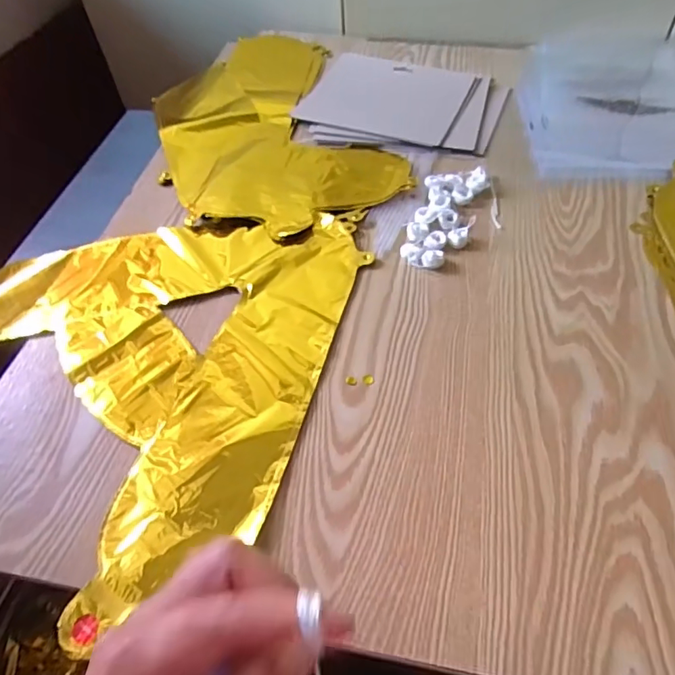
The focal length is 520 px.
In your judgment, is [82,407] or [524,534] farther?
[82,407]

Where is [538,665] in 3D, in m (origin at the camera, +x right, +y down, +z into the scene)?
(0.114, 0.186, 0.295)

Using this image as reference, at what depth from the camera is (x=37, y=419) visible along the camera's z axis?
42.0cm

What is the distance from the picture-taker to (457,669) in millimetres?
296

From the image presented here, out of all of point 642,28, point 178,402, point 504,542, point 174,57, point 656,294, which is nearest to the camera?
point 504,542

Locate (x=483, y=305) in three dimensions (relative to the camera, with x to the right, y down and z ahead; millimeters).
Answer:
(131, -29, 468)

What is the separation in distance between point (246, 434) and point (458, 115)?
1.625ft

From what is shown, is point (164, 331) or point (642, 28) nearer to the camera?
point (164, 331)

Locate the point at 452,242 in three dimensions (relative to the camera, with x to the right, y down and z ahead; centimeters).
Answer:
(11.4, -9.4, 51.3)

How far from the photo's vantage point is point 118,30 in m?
0.966

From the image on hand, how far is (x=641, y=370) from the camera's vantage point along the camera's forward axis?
41.9 cm

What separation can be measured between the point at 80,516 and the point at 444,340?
0.309 meters

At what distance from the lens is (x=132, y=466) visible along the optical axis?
1.256 feet

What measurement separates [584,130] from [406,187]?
0.820 ft

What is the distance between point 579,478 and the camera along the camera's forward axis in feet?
1.195

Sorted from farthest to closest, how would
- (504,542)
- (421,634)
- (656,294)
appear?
1. (656,294)
2. (504,542)
3. (421,634)

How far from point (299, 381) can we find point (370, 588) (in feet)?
0.543

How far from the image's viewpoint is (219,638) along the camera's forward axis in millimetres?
174

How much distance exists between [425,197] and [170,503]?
397 mm

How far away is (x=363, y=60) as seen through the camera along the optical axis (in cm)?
74.9

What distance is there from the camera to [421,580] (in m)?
0.327

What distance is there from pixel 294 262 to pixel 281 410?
171mm

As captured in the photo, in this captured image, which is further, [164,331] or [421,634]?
[164,331]
